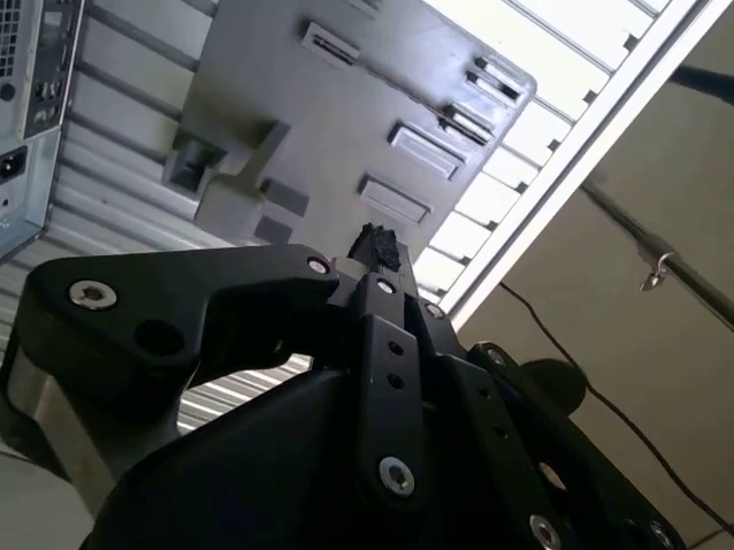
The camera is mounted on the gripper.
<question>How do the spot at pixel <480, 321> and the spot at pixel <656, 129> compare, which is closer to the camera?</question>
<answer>The spot at pixel <656, 129></answer>
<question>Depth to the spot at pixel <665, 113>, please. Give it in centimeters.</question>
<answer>110 centimetres</answer>
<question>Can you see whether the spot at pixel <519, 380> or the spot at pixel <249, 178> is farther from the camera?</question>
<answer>The spot at pixel <249, 178></answer>
